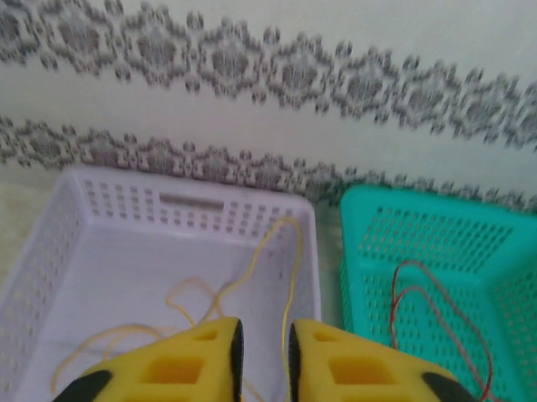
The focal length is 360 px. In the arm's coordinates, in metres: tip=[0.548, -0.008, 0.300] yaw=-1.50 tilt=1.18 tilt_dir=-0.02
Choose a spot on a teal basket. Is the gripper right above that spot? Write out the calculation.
Teal basket: pixel (523, 230)
Going straight down, the gripper lands: below the picture
Error right in the picture ~ 0.333 m
Error up in the picture ~ 0.209 m
Picture right, in the arm's axes = (cos(yaw), sin(yaw)) = (cos(-1.50), sin(-1.50)) = (0.071, -0.997)
Picture up, in the arm's axes = (-sin(yaw), cos(yaw)) = (0.997, 0.071)
Move = error right * picture right + error up * picture up = 0.333 * (0.071, -0.997) + 0.209 * (0.997, 0.071) = (0.232, -0.317) m
Target = tip + move = (0.548, -0.008) + (0.232, -0.317) = (0.780, -0.325) m
Length of the move = sqrt(0.232**2 + (-0.317)**2) = 0.393 m
Lined up (within 0.02 m)? 0.393 >= 0.02, so no
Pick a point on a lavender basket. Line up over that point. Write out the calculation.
Lavender basket: pixel (34, 257)
Going straight down, the gripper lands: below the picture
Error right in the picture ~ -0.160 m
Error up in the picture ~ 0.129 m
Picture right, in the arm's axes = (cos(yaw), sin(yaw)) = (cos(-1.50), sin(-1.50)) = (0.071, -0.997)
Picture up, in the arm's axes = (-sin(yaw), cos(yaw)) = (0.997, 0.071)
Move = error right * picture right + error up * picture up = -0.160 * (0.071, -0.997) + 0.129 * (0.997, 0.071) = (0.117, 0.169) m
Target = tip + move = (0.548, -0.008) + (0.117, 0.169) = (0.665, 0.161) m
Length of the move = sqrt(0.117**2 + 0.169**2) = 0.206 m
Lined up before the move (within 0.02 m)? 0.206 >= 0.02, so no
